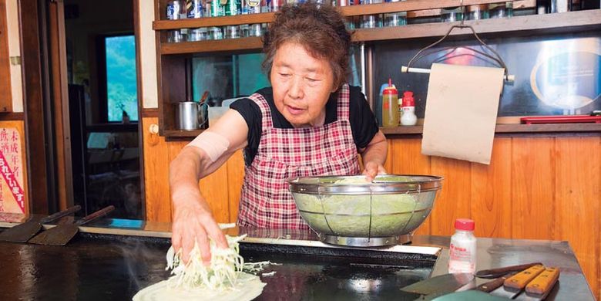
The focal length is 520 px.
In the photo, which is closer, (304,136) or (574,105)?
(304,136)

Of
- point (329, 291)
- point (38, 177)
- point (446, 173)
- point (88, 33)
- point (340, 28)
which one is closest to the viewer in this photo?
point (329, 291)

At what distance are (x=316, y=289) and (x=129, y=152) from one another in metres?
5.82

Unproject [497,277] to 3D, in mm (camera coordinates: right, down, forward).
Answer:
(428, 276, 1123)

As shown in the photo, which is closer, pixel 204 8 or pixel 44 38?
pixel 204 8

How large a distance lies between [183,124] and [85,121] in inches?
111

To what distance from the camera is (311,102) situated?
1692 mm

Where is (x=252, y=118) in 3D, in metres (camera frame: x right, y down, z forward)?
(-0.16, -0.11, 1.76)

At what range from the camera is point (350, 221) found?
131 centimetres

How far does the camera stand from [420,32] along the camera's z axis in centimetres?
265

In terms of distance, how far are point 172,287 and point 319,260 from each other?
1.31ft

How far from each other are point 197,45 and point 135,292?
6.75 ft

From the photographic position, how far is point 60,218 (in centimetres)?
200

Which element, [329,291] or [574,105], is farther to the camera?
[574,105]

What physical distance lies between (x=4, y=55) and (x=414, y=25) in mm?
2881

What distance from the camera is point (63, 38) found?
12.7ft

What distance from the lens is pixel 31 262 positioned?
1493 mm

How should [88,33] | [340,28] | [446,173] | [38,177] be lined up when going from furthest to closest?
1. [88,33]
2. [38,177]
3. [446,173]
4. [340,28]

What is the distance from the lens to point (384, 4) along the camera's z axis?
2.63 meters

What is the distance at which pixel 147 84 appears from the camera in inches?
132

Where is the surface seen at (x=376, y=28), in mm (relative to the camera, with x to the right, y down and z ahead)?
(400, -639, 2719)

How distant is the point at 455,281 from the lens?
43.4 inches

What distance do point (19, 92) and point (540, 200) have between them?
11.3ft
